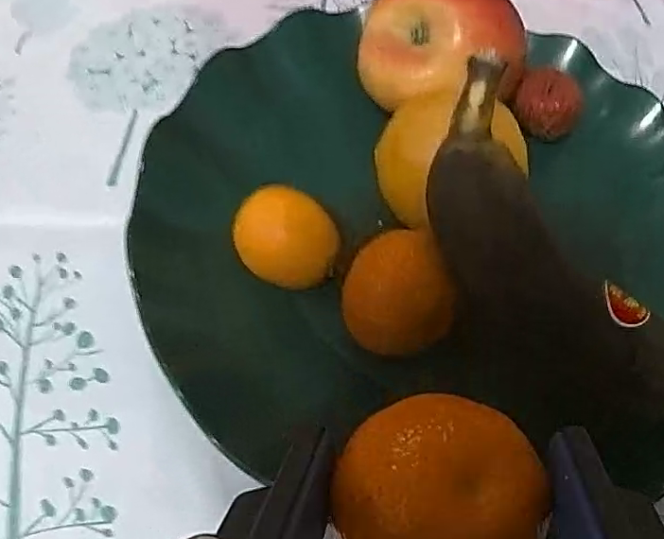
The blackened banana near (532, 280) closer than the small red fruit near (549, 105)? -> Yes.
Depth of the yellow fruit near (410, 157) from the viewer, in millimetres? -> 183 millimetres.
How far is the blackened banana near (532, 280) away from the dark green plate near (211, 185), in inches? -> 4.7 inches.
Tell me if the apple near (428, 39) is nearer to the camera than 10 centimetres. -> No.
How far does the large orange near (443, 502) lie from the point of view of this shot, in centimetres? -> 9.8 centimetres.
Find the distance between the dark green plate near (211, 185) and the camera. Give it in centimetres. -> 21.1 centimetres.
